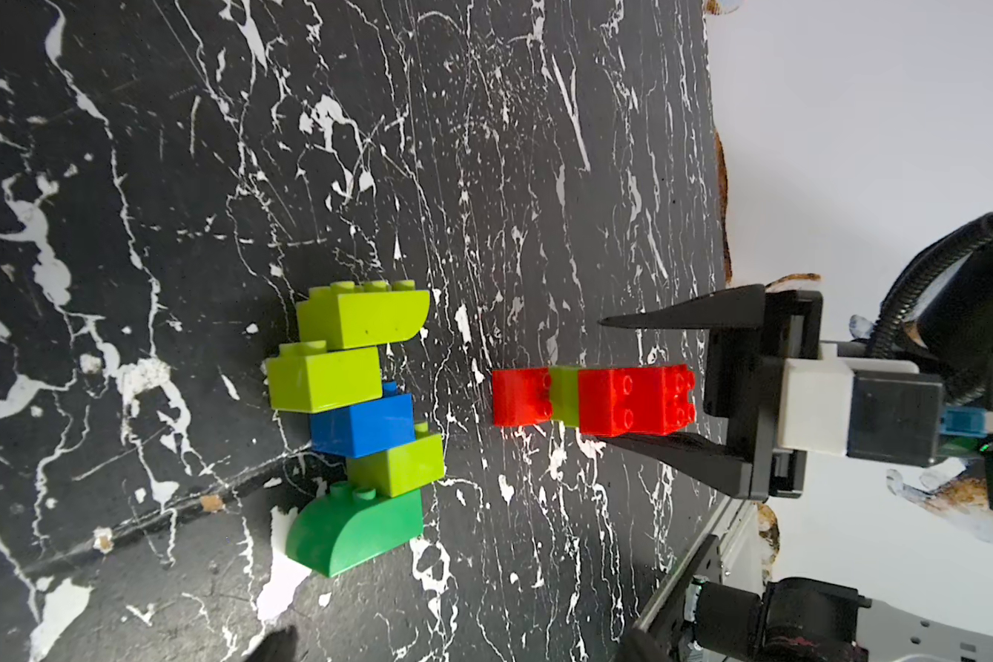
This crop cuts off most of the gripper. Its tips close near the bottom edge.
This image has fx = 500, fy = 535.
Determine the axial distance between the fingertips and the blue block at (354, 430). Answer: ~3.7 in
How far forward is the lime green brick at (374, 313), measured from the fingertips along where the gripper points? Answer: ~4.7 in
The lime green brick at (374, 313) is on the left or the right of the end effector? Answer: left
